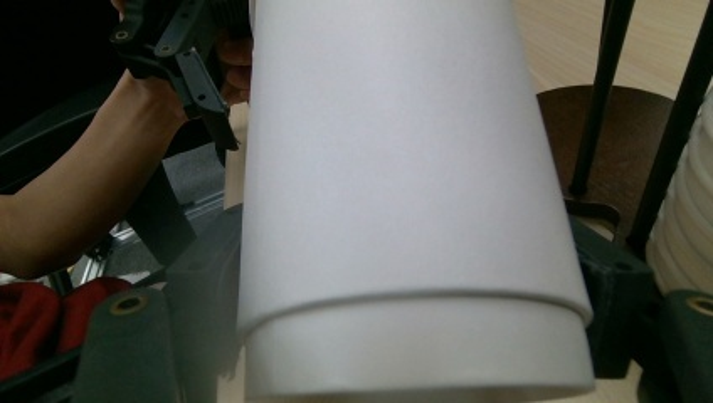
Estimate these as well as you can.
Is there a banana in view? No, there is no banana in view.
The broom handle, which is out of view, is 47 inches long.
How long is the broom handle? The broom handle is 47 inches long.
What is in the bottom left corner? It is a piece of red fabric, partly behind a dark gripper part.
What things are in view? A large white cylindrical object, dark gripper parts, a person's arm, red fabric, thin black rods, a round brown piece and a ribbed whitish object are in view.
Find the depth of the point near (404, 183). In cm, please. Number only. 5.5
